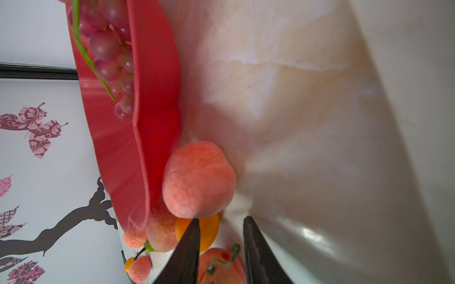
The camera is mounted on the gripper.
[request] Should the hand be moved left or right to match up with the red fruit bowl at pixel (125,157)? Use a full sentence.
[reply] The red fruit bowl at pixel (125,157) lies to the gripper's left.
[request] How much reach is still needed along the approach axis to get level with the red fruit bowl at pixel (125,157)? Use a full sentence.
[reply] Only counting the approach direction, the red fruit bowl at pixel (125,157) is forward of the fingertip plane by 12.1cm.
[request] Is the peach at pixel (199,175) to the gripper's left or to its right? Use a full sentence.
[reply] With the gripper as reference, the peach at pixel (199,175) sits to the left.
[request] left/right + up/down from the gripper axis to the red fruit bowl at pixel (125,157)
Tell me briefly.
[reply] Go 12.8cm left and 3.6cm down.
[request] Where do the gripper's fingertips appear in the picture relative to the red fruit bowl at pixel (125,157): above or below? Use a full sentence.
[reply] The gripper's fingertips appear below the red fruit bowl at pixel (125,157) in the picture.
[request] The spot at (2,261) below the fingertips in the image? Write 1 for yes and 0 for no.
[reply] 1.
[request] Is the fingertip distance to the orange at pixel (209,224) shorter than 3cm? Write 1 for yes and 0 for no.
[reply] 1
